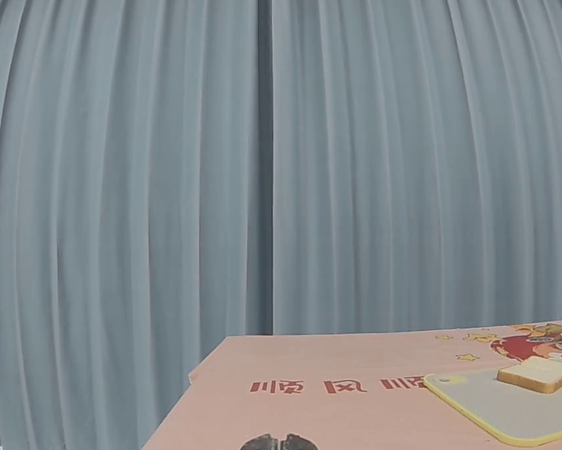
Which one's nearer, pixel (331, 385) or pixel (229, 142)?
pixel (331, 385)

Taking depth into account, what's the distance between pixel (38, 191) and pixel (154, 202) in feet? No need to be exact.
2 ft

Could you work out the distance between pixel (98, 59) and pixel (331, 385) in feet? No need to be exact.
5 ft

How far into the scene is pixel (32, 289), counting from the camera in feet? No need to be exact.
4 ft

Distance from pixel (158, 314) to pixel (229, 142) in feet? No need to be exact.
2 ft

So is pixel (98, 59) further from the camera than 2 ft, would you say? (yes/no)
yes

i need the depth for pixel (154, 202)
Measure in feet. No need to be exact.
4 ft

